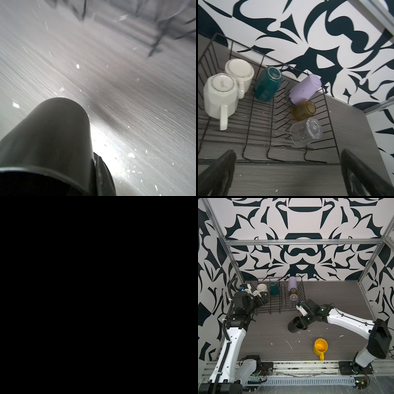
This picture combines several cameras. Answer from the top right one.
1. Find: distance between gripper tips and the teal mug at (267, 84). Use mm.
~267 millimeters
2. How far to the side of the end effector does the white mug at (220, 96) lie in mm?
left by 141 millimeters
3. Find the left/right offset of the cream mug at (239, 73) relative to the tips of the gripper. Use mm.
left by 135 millimeters
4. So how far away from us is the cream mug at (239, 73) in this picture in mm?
~314 millimeters
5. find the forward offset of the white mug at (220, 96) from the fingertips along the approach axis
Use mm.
~145 millimeters
